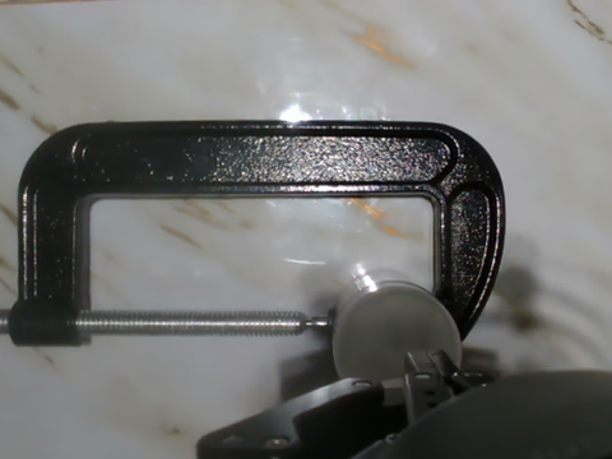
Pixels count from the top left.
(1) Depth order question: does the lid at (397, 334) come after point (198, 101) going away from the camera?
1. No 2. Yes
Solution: 1
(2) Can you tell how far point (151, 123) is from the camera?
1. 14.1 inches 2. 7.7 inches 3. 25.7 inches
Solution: 1
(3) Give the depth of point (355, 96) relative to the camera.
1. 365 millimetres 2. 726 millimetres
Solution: 1
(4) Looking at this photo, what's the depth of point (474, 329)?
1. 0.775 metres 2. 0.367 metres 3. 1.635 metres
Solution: 2
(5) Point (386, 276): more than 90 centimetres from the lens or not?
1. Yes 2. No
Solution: 2
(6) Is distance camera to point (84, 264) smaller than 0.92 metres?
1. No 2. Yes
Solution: 2
